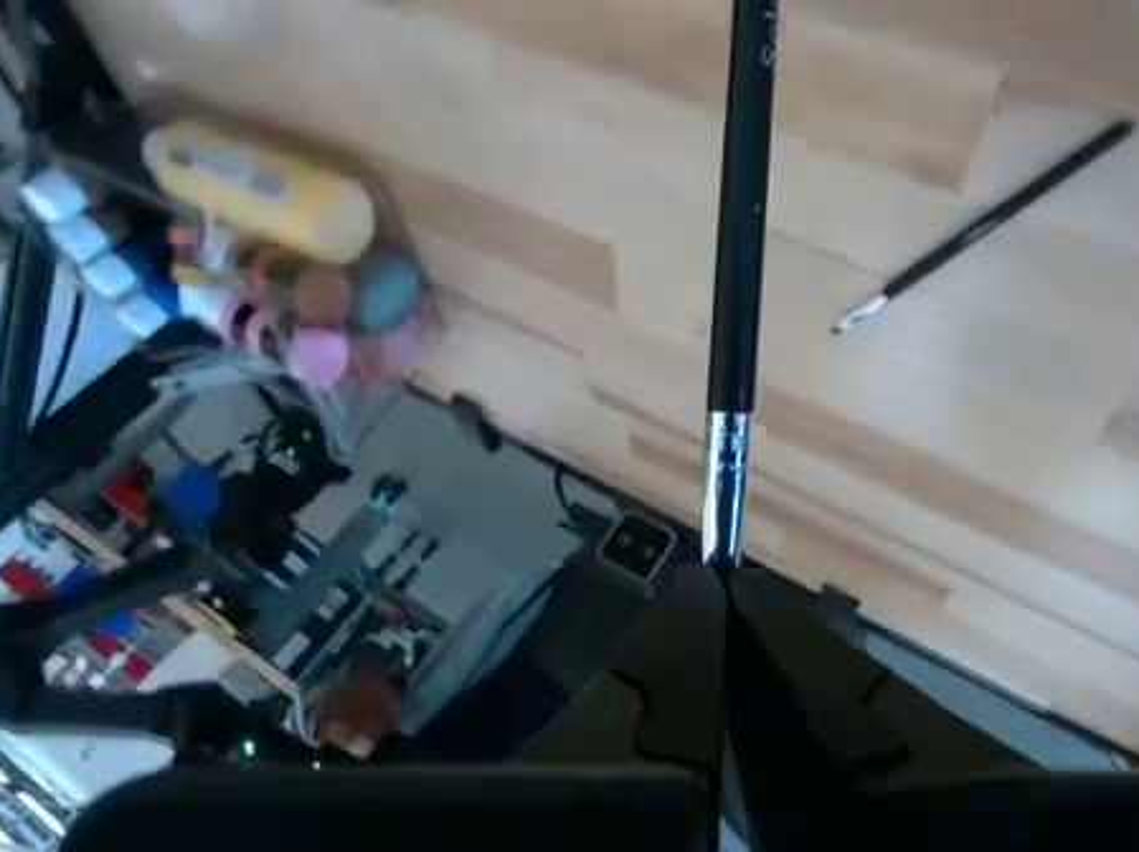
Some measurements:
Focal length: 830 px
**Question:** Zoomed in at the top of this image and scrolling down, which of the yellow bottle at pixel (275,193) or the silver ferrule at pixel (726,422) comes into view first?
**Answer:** the yellow bottle

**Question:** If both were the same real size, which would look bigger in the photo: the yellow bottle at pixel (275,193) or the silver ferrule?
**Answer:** the silver ferrule

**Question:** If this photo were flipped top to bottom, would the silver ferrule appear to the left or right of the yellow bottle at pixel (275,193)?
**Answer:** right

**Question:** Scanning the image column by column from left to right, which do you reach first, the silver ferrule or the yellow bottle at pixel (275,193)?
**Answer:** the yellow bottle

